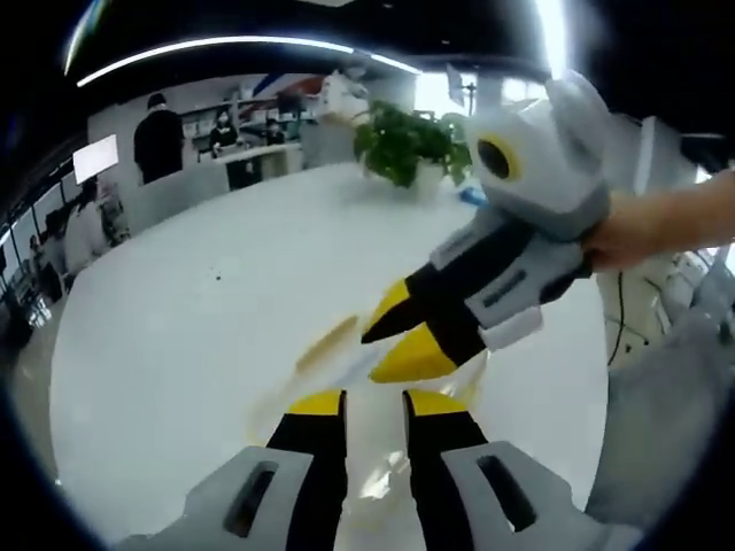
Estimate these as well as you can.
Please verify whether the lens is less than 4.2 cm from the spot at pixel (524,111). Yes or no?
No.
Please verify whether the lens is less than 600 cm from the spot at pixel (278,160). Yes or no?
Yes.
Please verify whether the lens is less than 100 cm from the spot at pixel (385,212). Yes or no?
Yes.
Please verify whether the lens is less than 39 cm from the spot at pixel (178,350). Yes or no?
Yes.
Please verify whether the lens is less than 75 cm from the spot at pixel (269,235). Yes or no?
Yes.
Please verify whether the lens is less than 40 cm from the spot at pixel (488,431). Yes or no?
Yes.
